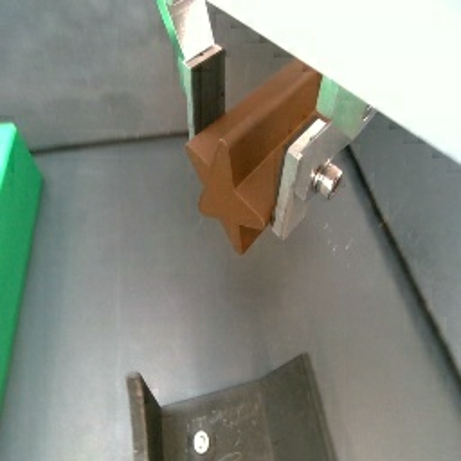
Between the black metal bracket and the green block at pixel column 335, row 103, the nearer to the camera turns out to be the green block.
